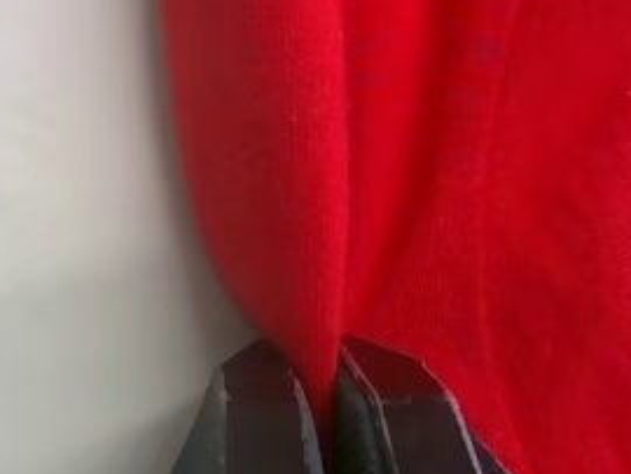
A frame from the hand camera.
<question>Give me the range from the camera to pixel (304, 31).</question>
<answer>about 3.4 inches</answer>
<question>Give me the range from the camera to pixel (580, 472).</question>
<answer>about 4.1 inches</answer>
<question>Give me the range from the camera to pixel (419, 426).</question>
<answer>about 2.8 inches</answer>
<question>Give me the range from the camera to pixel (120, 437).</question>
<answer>about 3.4 inches</answer>
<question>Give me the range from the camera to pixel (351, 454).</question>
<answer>about 2.9 inches</answer>
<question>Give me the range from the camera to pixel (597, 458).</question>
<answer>about 4.2 inches</answer>
